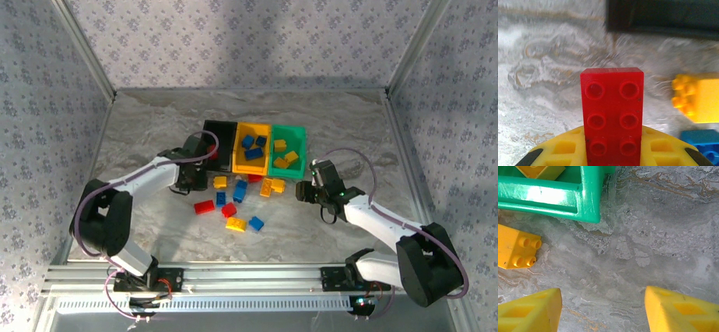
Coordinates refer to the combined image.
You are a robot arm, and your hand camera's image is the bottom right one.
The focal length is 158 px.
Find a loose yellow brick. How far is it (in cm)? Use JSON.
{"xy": [506, 244], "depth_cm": 12.4}
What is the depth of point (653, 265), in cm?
12.9
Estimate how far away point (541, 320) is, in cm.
6.6
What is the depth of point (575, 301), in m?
0.138
